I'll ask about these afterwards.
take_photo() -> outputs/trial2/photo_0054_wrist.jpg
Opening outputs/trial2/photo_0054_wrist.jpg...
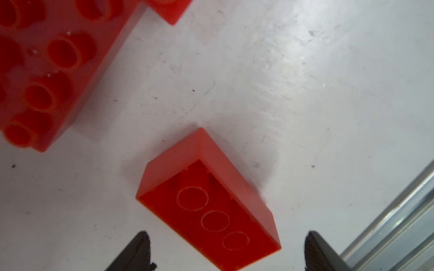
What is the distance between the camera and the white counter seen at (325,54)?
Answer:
8.8 cm.
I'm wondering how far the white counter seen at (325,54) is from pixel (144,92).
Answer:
7.3 cm.
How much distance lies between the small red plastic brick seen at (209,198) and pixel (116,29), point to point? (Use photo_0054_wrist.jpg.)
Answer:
6.6 cm.
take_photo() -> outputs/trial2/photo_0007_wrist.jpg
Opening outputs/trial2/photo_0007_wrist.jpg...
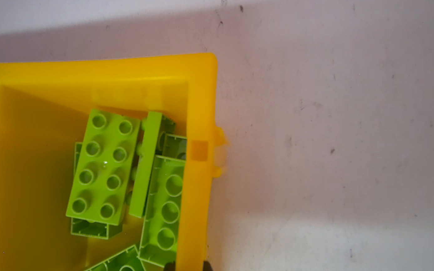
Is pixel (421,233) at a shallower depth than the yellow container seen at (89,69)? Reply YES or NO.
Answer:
NO.
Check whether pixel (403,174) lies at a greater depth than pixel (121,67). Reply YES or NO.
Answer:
YES.
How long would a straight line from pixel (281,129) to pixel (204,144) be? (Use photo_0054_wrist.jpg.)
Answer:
3.6 cm.
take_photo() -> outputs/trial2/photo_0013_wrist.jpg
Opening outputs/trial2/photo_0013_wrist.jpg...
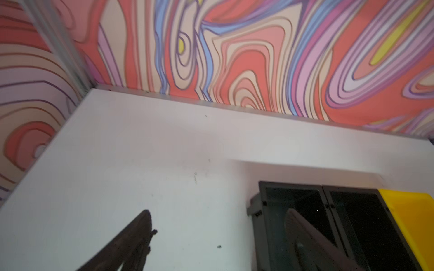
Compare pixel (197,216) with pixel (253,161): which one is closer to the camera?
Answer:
Pixel (197,216).
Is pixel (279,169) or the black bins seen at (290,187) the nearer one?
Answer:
The black bins seen at (290,187).
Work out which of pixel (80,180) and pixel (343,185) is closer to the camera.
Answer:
Pixel (80,180).
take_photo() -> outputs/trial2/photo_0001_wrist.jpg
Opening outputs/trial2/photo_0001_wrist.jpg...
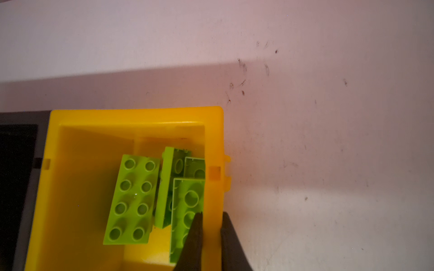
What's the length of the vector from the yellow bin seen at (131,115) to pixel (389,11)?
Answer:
25.3 cm.
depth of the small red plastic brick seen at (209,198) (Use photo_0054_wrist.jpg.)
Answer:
9.7 cm.
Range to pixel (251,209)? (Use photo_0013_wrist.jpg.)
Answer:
28.7 cm.
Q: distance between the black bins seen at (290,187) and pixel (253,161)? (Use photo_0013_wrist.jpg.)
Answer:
11.0 cm.
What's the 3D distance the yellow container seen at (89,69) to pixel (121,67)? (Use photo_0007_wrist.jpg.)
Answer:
1.7 cm.
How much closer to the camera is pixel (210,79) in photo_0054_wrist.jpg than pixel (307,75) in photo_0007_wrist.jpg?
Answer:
5.9 cm.
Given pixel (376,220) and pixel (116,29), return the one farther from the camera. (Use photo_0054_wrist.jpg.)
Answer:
Pixel (376,220).
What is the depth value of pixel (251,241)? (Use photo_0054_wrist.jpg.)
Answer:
10.9 cm.
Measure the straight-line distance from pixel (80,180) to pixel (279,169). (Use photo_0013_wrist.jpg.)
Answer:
42.0 cm.
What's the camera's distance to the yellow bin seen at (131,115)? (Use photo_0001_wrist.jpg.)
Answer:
10.1 cm.
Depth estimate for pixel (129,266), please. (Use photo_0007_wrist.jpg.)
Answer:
12.3 cm.
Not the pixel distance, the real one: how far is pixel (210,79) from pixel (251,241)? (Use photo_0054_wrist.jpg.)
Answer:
7.0 cm.
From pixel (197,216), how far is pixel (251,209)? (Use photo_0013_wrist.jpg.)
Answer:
10.2 cm.
